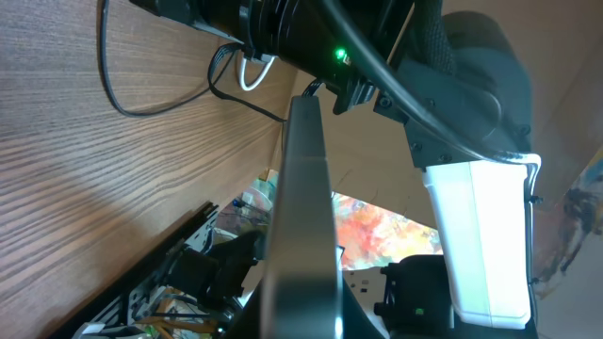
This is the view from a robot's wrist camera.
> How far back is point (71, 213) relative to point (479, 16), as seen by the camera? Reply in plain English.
That's about 10.7 centimetres.
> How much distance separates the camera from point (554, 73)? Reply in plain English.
It's 70.9 centimetres away.
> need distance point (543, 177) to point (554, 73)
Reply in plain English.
About 26.5 centimetres, straight-line.
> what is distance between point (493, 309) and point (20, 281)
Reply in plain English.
Estimated: 38.5 centimetres.
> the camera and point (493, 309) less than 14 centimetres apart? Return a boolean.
false
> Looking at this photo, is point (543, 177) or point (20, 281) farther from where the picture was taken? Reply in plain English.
That's point (543, 177).
